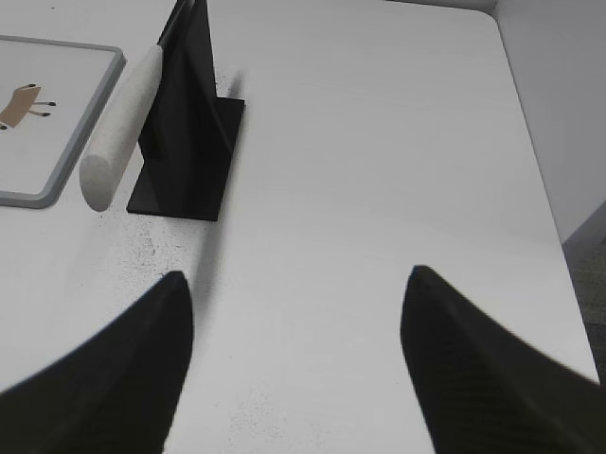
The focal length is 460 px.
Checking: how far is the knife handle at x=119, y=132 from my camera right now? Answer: 26.0 centimetres.
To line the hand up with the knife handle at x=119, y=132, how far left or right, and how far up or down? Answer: 9.7 centimetres to the left; 0.5 centimetres up.
